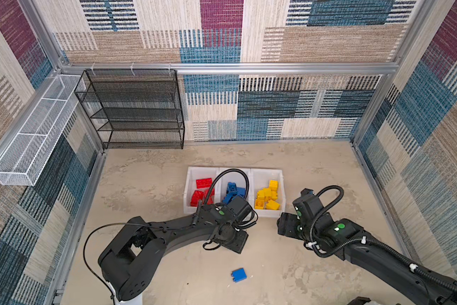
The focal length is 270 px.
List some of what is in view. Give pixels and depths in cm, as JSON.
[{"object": "blue brick", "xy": [238, 275], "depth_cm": 85.2}, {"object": "black wire shelf rack", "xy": [129, 109], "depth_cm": 111.8}]
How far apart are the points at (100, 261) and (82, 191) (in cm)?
70.3
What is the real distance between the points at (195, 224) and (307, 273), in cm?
49.6
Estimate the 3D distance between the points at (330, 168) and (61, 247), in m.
1.087
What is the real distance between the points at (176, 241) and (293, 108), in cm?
83.1
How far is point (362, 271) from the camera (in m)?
0.861
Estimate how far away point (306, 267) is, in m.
0.869
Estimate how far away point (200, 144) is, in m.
1.247
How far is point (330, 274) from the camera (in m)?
0.857
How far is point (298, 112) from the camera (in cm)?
115.9
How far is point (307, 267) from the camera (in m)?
0.867
